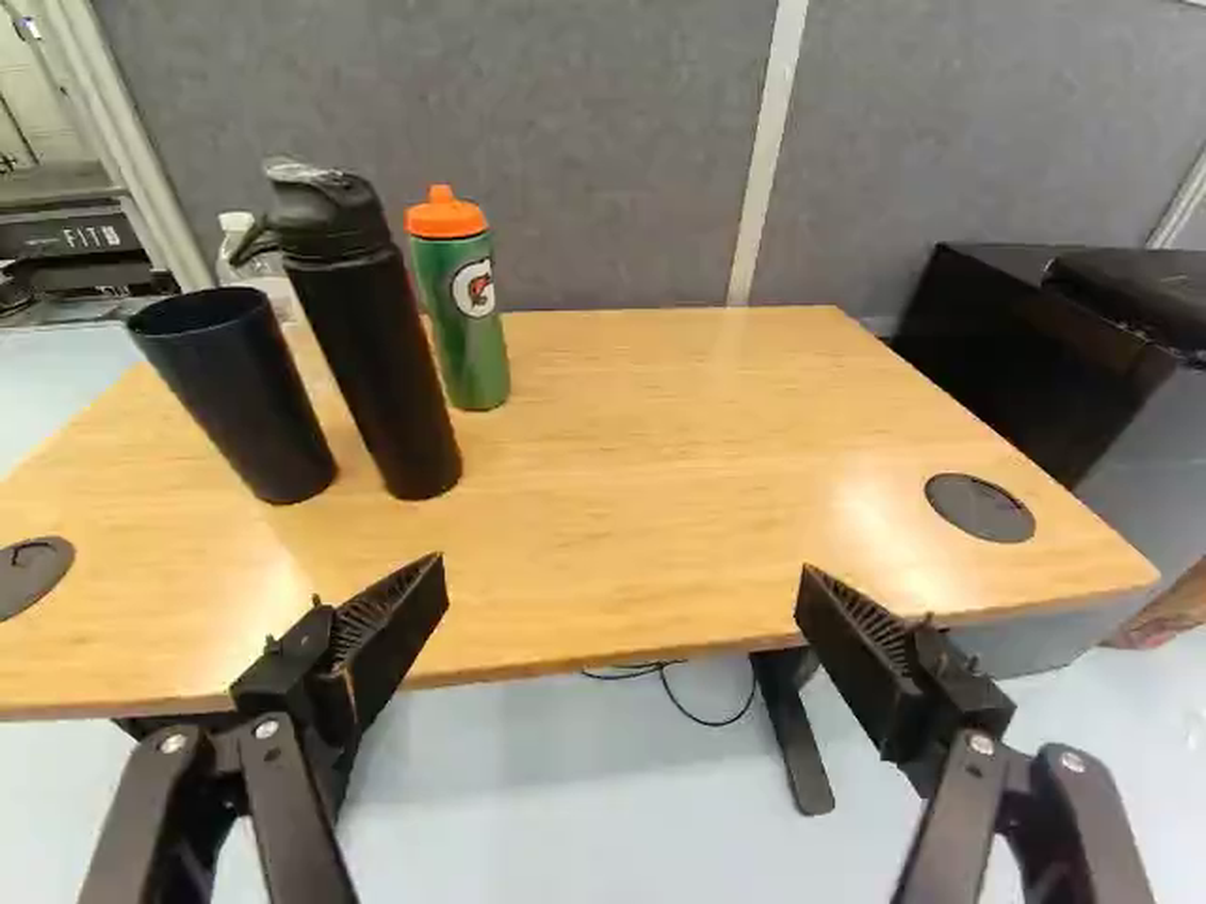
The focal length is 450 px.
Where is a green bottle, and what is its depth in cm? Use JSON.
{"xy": [466, 330], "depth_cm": 46.2}
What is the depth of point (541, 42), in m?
0.563
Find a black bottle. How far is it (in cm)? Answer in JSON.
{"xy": [387, 370], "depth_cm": 33.2}
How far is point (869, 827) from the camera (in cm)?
77.9
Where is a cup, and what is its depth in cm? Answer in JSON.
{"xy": [245, 398], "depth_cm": 33.7}
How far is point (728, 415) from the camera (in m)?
0.536
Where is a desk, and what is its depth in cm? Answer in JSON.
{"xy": [658, 454], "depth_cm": 47.5}
